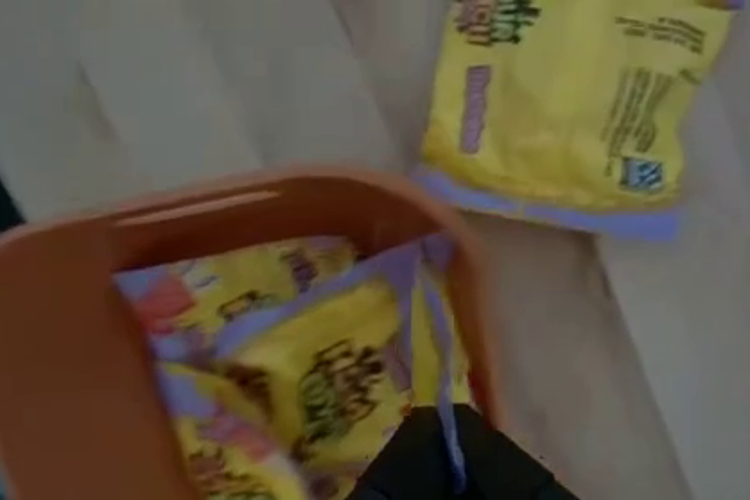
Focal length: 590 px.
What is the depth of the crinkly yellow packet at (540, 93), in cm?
16.5
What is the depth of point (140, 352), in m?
0.213
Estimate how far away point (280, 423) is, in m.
0.196
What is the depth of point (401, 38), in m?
0.182
